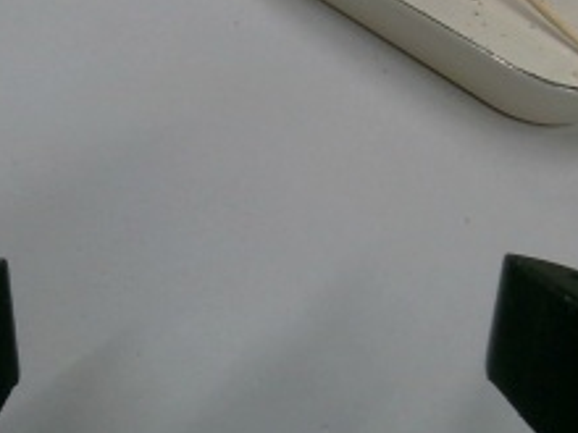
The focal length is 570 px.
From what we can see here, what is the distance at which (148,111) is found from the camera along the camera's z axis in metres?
0.164

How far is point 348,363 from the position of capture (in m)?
0.127

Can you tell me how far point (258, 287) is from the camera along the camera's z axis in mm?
134

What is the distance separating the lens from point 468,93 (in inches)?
7.68

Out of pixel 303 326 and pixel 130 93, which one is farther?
pixel 130 93

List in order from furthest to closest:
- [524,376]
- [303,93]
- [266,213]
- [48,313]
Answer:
[303,93], [266,213], [48,313], [524,376]

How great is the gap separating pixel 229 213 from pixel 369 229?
36 millimetres

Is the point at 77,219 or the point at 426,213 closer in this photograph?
the point at 77,219

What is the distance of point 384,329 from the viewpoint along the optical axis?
5.30 inches

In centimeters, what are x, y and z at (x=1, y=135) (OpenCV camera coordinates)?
(-7.9, -2.3, 14.8)

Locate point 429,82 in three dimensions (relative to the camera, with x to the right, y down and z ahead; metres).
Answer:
(0.044, -0.043, 0.195)

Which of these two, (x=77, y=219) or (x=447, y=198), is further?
(x=447, y=198)

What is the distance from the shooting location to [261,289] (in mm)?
134

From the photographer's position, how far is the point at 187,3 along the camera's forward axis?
0.656ft

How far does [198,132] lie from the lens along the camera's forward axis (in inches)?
6.38

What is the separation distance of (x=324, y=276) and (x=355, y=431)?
0.122 ft

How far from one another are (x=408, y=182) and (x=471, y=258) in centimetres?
2.7

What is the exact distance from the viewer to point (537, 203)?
17.0cm

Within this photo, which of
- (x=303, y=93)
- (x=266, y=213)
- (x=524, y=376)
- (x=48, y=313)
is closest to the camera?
(x=524, y=376)

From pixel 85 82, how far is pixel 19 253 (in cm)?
6.3

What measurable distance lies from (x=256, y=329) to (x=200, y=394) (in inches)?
0.79

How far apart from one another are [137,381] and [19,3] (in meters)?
0.141

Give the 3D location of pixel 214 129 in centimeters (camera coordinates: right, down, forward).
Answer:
(-2.2, -2.5, 16.4)
